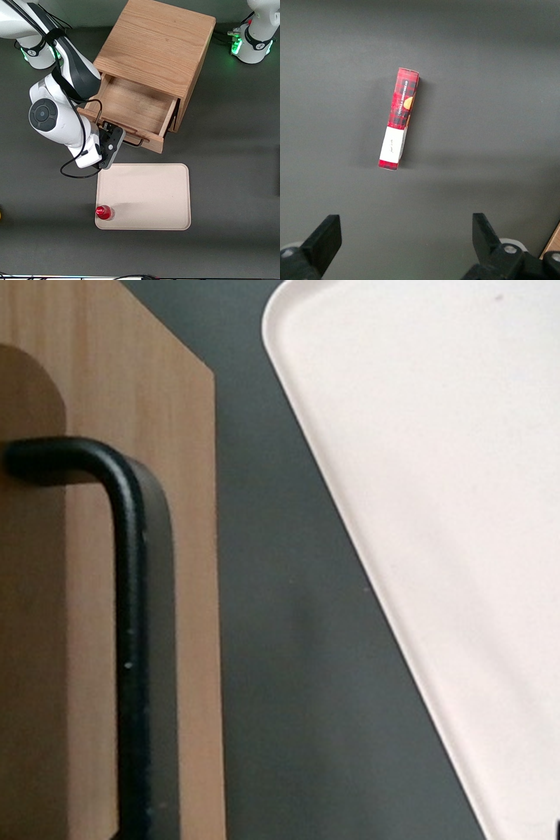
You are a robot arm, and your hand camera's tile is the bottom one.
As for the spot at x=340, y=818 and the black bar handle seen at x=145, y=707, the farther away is the spot at x=340, y=818.
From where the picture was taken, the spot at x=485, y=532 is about 0.375 meters away.
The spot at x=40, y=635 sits 0.165 meters from the camera.
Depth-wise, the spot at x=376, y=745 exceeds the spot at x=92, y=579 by 0.195 meters.
